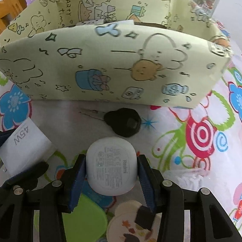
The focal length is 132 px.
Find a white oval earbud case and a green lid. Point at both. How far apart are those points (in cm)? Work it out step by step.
White oval earbud case: at (111, 166), depth ≈ 10.3 cm
Green lid: at (86, 222), depth ≈ 10.8 cm
Offset in the image plane ≈ 7.2 cm
Depth offset = 10.8 − 10.3 = 0.5 cm
Total distance = √(offset in the image plane² + depth offset²) = √(7.2² + 0.5²) = 7.2 cm
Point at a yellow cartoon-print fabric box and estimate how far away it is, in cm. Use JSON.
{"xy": [112, 72], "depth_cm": 8.7}
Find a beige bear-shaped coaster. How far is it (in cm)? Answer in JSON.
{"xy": [131, 233], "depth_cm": 9.2}
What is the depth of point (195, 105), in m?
0.119
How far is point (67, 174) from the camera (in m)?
0.086
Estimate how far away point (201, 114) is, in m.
0.141
